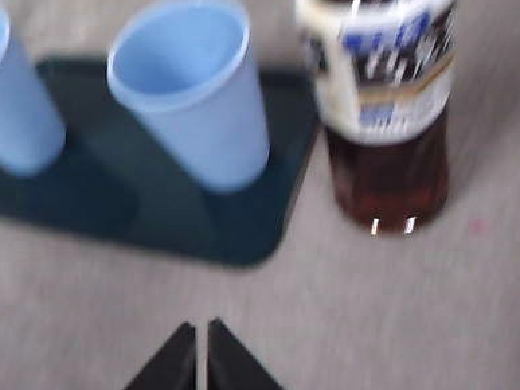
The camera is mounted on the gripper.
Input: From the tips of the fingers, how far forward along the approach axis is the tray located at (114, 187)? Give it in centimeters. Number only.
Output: 30.0
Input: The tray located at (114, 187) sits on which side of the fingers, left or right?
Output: left
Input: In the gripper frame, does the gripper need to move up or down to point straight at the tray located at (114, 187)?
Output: down
